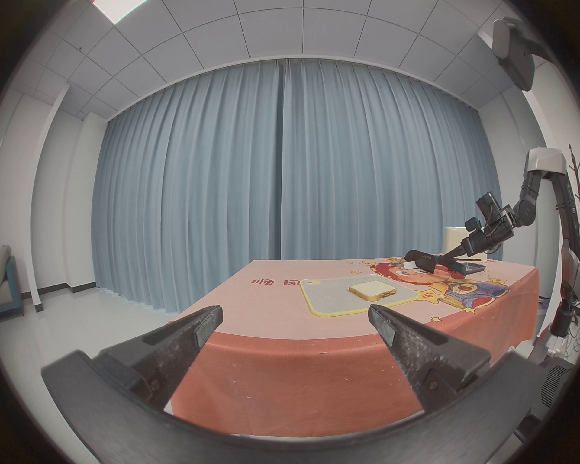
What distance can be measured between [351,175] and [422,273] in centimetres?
100.9

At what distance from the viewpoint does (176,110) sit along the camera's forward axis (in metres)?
1.279

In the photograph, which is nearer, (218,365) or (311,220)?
(218,365)

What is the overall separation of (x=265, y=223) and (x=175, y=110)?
69.84 inches

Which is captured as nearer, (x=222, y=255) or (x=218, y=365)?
(x=218, y=365)

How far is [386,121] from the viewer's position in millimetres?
1184

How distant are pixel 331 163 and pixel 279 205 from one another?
1.821 ft

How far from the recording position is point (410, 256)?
0.521 meters

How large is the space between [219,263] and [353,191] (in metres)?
1.300

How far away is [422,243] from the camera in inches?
47.64

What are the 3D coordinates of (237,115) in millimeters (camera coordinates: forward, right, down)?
(1254, -505, -1117)

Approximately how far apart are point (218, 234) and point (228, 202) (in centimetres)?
29.9

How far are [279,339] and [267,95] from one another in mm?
1836

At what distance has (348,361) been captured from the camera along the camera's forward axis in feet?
0.509

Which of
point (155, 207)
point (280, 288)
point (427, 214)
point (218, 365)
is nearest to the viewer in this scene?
point (218, 365)

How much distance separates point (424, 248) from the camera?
1.209m

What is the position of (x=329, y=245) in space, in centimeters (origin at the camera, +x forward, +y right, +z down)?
(124.6, 31.3, 11.4)

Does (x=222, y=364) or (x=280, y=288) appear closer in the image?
(x=222, y=364)

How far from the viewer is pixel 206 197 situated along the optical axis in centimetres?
126.2

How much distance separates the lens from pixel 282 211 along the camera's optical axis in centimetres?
119.8

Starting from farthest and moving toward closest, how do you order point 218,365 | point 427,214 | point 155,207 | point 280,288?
point 155,207 → point 427,214 → point 280,288 → point 218,365

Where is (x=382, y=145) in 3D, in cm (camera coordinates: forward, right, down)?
(119.8, 84.2, -79.1)

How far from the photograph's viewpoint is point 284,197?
120.6 centimetres
